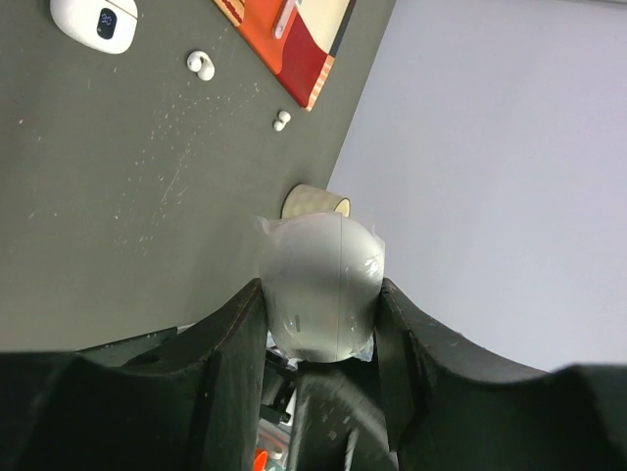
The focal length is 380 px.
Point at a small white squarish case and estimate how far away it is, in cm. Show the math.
Position in the image: (103, 25)
Edge pixels: (59, 26), (135, 26)
Size in the image = 135 − 59 = 76 px
Real size ≈ 4.8 cm
Depth = focal length × real size ÷ size in the image = 380 × 4.8 ÷ 76 = 24.0 cm
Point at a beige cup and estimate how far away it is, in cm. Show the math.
Position in the image: (306, 200)
Edge pixels: (286, 201), (348, 199)
Size in the image = √((348 − 286)² + (201 − 199)²) = 62 px
Real size ≈ 10.1 cm
Depth = focal length × real size ÷ size in the image = 380 × 10.1 ÷ 62 = 61.9 cm
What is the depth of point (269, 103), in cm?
48.7
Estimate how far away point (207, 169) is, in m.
0.427
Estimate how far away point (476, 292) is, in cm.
71.5
